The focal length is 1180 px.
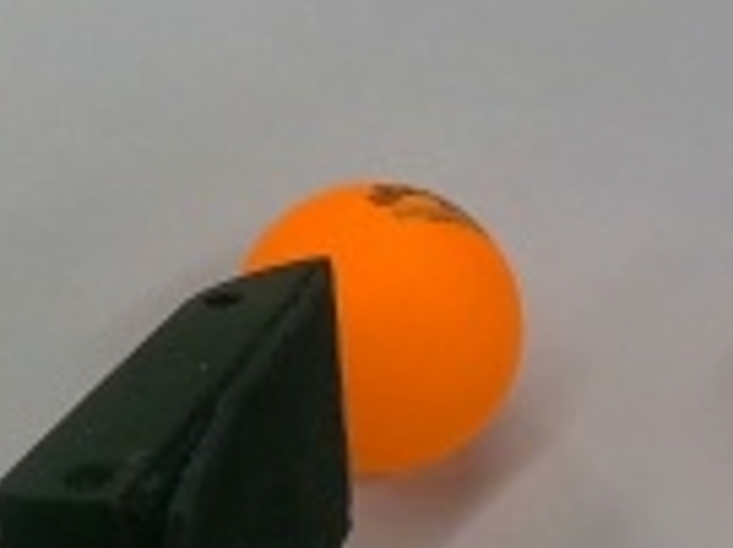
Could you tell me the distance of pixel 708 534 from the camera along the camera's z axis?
0.564 ft

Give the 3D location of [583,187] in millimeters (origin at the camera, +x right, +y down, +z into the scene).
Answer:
(40, -16, 214)

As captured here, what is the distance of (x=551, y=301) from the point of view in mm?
198

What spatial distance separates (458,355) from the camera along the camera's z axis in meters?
0.156

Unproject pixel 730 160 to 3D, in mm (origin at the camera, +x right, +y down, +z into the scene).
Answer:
(71, -22, 221)

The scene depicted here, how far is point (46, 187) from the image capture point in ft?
0.678

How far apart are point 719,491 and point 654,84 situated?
0.092m

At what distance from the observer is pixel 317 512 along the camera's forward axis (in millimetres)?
96

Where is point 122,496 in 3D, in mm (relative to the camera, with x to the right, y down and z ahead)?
(-13, 12, 69)

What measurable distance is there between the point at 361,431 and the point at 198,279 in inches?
2.00

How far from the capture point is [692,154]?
0.222 metres

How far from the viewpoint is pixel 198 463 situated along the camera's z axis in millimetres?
75

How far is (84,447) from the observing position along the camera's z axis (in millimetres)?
75

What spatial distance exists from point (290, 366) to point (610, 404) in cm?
10.6

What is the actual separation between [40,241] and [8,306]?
13mm

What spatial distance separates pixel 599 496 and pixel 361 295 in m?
0.052

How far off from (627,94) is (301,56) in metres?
0.063

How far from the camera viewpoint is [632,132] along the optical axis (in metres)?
0.224
